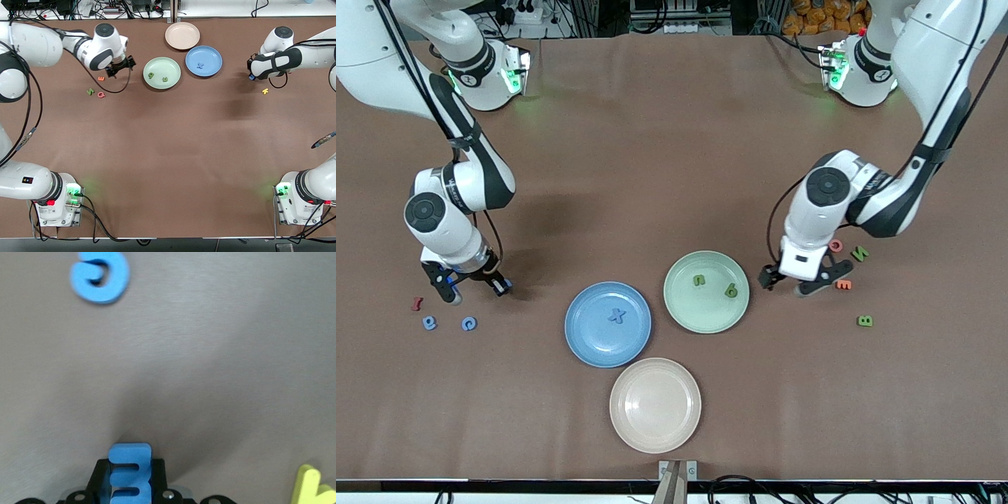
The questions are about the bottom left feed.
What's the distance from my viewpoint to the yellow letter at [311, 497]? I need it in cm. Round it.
16
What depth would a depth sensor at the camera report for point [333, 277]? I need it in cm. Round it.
15
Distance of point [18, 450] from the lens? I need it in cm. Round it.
16
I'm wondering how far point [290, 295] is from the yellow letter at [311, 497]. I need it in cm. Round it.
11
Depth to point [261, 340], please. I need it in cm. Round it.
16
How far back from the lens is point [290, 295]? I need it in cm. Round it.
16
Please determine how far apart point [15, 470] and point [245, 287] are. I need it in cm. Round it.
18
